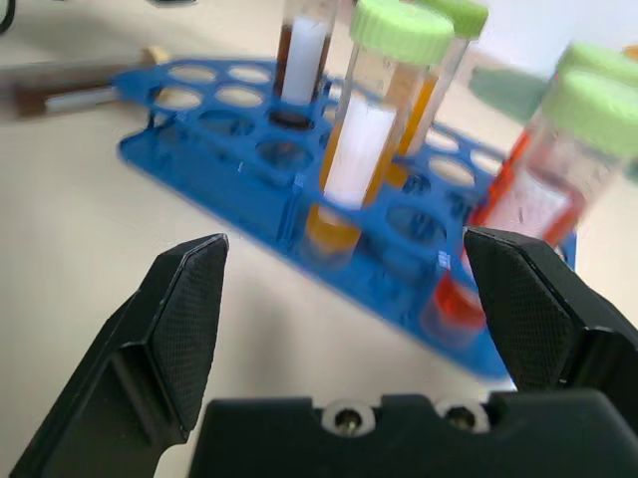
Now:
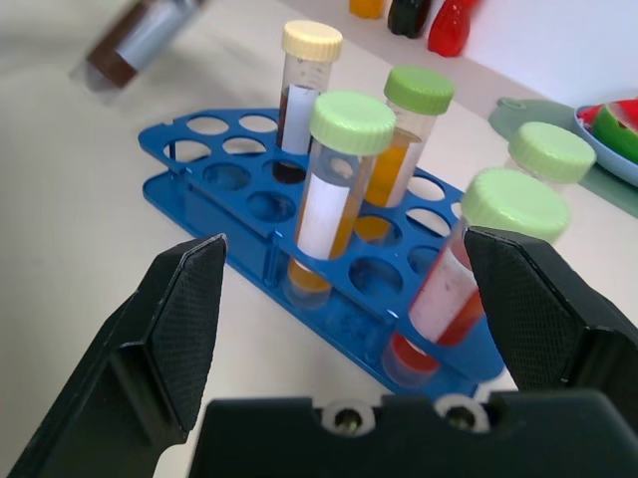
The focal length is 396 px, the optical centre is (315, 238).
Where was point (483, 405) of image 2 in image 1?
on the gripper
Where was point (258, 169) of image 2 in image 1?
[261, 117]
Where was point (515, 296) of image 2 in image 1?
on the gripper
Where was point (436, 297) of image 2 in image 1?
hidden
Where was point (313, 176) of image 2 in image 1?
[352, 102]
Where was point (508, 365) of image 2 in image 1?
on the gripper
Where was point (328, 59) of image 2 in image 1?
out of view
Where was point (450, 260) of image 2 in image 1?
[524, 185]
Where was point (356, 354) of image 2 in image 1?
[393, 316]
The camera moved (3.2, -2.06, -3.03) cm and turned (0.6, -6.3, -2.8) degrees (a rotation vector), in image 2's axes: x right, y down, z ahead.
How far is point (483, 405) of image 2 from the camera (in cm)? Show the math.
Match in image 1: it moves with the camera, so can't triangulate
Estimated depth ≈ 5.0 cm
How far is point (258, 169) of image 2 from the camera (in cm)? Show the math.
Match in image 1: (261, 117)
Lens distortion: small
Without the rotation = (261, 117) rotated by (-0.6, 6.3, 2.8) degrees = (311, 121)
Parallax in x = 311 - 258 = 53 px
Pixels from centre = 311 - 315 = -4 px
Depth = (focal length · move right - pixels from centre · move ahead) / parallax = (396 · 3.2 - (-4) · (-3.03)) / 53 = (1267.2 - 12.12) / 53 = 1255.08 / 53 = 23.7 cm
